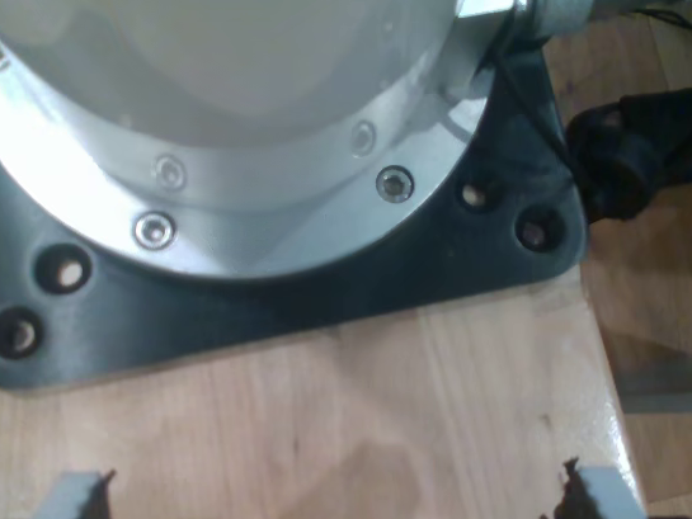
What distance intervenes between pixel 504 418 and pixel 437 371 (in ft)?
0.06

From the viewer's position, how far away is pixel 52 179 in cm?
16.6

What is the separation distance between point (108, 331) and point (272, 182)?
0.252 feet

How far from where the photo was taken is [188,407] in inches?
7.05

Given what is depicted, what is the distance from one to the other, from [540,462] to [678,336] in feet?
2.78

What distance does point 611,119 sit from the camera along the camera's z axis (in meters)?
1.00

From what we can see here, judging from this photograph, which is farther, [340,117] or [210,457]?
[210,457]

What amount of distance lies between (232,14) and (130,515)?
0.14 meters

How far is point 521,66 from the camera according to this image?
0.474 ft

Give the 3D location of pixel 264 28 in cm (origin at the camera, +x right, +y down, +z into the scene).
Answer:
(-0.8, -2.2, 7.4)

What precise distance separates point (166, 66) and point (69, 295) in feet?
0.35

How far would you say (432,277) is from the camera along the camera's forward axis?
0.593 ft

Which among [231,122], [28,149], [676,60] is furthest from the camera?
[676,60]

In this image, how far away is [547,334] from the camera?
19.0 cm

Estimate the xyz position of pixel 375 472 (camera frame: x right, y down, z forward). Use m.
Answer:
(0.007, 0.050, 0.180)

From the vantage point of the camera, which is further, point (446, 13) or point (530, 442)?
point (530, 442)

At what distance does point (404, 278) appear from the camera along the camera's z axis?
0.17 m

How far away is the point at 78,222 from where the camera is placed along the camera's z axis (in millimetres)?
164

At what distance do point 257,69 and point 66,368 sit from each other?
0.374 feet

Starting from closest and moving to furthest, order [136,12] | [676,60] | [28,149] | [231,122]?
[136,12], [231,122], [28,149], [676,60]

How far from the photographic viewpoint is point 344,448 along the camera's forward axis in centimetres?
18.1

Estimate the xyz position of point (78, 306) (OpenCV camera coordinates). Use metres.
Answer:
(-0.060, 0.011, 0.175)
